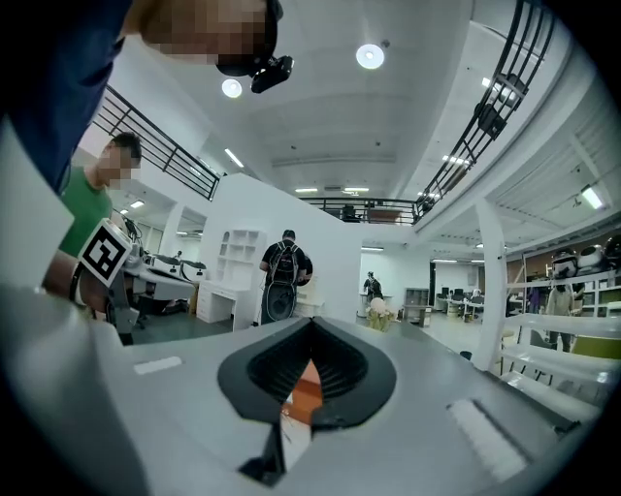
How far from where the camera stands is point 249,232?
110.08 inches

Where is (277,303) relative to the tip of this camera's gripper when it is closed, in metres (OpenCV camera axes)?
(-0.410, 0.636, 1.529)

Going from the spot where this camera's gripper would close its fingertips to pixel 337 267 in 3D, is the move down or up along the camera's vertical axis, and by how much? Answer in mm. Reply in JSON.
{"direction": "down", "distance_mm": 328}

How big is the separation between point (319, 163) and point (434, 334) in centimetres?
704.7

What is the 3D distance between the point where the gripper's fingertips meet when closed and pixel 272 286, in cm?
170.6

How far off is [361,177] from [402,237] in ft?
12.47

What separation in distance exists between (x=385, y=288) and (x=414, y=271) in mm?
1169

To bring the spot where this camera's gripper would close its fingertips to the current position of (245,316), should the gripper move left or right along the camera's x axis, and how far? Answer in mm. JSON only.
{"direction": "left", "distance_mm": 1191}

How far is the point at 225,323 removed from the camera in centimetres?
235.0

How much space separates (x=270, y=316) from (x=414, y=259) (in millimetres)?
4881

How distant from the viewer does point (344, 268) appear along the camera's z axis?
2.43 meters

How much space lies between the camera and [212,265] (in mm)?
2975

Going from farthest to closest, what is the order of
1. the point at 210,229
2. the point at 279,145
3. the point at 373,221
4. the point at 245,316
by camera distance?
the point at 279,145 → the point at 373,221 → the point at 210,229 → the point at 245,316

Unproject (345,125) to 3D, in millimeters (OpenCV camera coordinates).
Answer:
(1063, -3926, 3909)

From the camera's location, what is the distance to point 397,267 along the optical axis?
4.48 metres

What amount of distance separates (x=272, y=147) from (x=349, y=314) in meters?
6.28

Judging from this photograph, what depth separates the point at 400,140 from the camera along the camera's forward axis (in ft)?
12.90

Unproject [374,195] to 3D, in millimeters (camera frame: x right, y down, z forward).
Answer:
(3115, -2593, 6957)

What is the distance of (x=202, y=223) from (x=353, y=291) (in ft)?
15.81

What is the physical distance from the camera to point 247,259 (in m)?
2.74

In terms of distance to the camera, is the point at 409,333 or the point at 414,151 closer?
the point at 409,333

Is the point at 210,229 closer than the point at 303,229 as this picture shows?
No

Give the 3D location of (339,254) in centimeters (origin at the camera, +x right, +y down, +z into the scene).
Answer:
(44.9, 15.1, 250.5)

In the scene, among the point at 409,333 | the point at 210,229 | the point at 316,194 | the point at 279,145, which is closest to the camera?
the point at 409,333

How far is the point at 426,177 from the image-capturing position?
4998 millimetres

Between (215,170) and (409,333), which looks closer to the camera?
(409,333)

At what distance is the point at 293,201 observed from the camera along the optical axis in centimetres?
290.5
